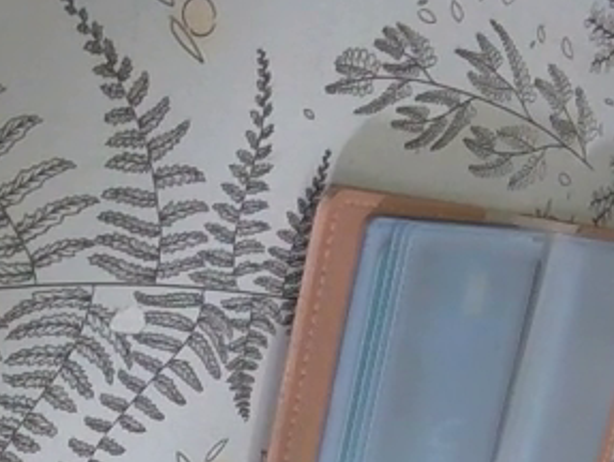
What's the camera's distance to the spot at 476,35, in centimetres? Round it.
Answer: 21 centimetres
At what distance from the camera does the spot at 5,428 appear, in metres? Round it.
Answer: 0.14 metres
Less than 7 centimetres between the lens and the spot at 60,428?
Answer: Nope
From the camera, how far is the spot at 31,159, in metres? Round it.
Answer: 0.14 metres
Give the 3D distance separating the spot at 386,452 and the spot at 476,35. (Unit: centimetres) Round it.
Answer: 10 centimetres
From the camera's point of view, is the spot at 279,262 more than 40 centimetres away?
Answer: Nope
